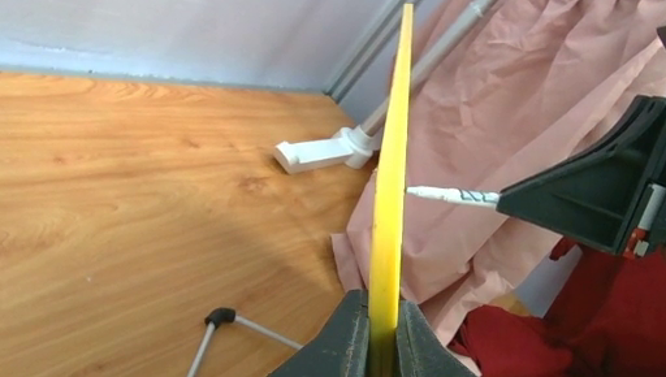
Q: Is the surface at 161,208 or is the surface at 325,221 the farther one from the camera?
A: surface at 325,221
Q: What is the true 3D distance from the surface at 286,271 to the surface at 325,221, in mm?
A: 125
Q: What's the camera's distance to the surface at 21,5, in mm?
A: 486
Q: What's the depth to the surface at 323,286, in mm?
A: 529
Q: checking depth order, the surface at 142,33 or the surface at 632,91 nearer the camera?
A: surface at 632,91
